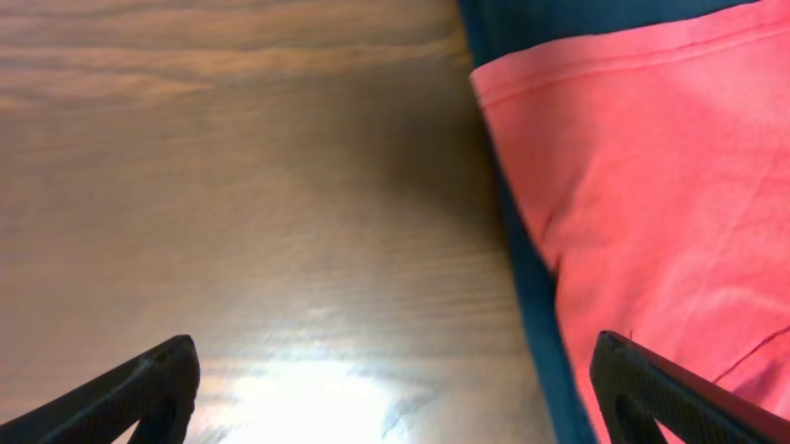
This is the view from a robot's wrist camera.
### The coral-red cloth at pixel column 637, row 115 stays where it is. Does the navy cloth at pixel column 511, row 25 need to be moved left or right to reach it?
Right

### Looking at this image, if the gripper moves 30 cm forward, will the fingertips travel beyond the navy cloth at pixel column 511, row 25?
Yes

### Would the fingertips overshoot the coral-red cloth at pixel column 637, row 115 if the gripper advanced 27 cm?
Yes

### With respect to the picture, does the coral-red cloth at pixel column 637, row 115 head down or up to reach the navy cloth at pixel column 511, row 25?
Up

